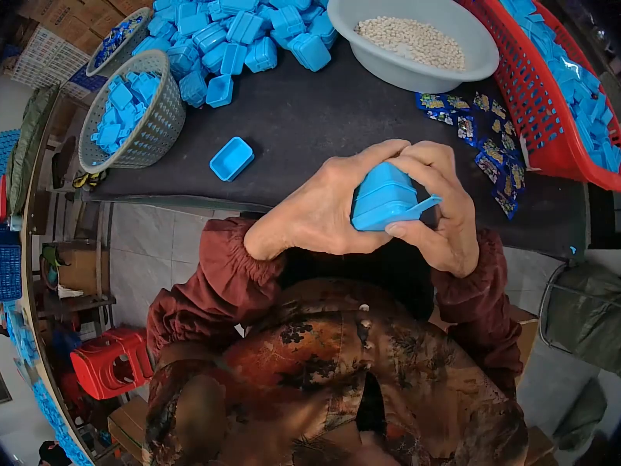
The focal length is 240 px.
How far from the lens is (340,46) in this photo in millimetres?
308

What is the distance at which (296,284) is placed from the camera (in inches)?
14.53

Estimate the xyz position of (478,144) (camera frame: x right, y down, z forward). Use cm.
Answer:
(25.2, -13.3, 27.2)

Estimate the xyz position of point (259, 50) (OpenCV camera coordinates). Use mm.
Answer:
(-77, -288, 286)

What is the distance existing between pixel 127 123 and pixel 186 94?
123 mm

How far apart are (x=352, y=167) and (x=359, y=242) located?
0.058 meters

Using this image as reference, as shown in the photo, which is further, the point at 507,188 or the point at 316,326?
the point at 507,188

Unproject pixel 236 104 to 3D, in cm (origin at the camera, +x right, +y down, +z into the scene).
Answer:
(-11.5, -20.3, 32.3)

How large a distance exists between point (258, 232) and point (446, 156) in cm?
17.7

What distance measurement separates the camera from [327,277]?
14.56 inches

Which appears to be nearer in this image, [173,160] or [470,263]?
[470,263]

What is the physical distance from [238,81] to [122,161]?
22.9cm

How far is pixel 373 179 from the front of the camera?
17.6 cm

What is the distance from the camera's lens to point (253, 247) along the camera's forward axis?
20.5 cm

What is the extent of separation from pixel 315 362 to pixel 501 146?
395 millimetres

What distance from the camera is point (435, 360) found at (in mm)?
192

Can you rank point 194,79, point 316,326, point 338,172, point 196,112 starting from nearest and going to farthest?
1. point 338,172
2. point 316,326
3. point 194,79
4. point 196,112

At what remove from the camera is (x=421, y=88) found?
281 mm

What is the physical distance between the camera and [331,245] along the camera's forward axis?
182mm

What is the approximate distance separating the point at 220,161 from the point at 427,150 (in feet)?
0.836

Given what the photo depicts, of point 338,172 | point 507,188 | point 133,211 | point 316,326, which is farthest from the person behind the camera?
point 133,211

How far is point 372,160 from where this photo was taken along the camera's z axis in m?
0.173
